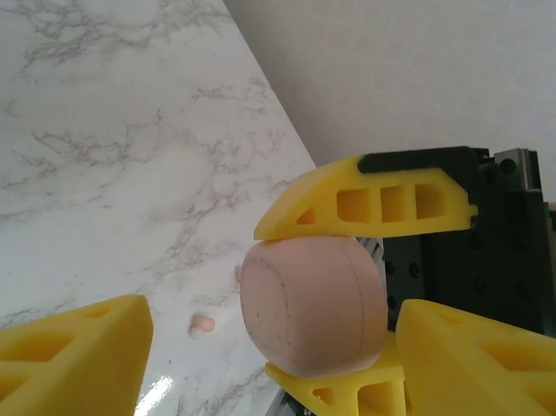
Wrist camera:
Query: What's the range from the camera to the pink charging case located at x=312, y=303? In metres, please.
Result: ~0.086 metres
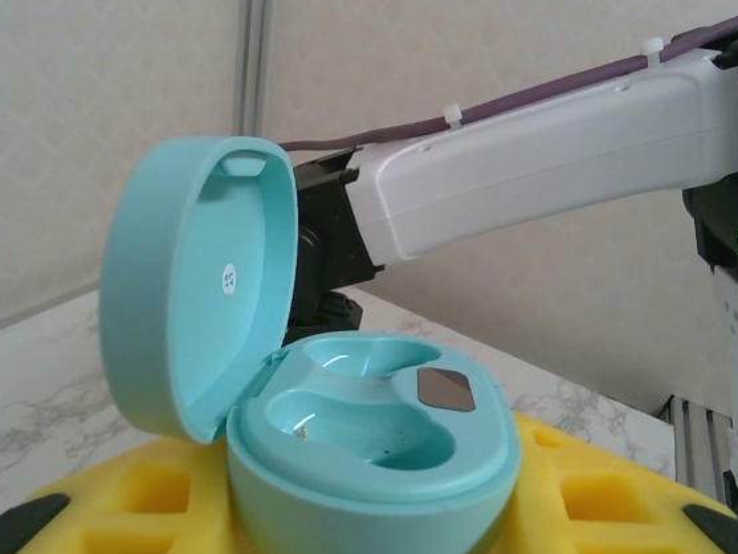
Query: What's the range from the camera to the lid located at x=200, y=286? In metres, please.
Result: ~0.086 metres
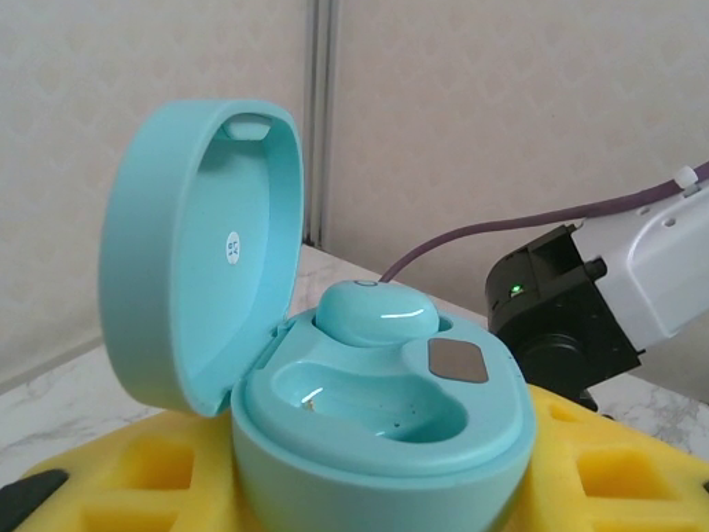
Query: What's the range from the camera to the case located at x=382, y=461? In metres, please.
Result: ~0.054 metres
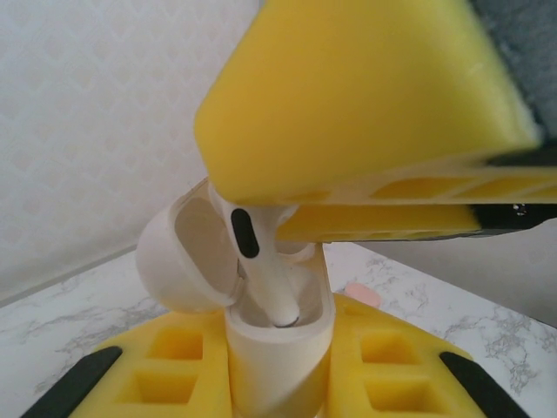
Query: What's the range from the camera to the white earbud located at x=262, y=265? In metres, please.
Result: ~0.060 metres
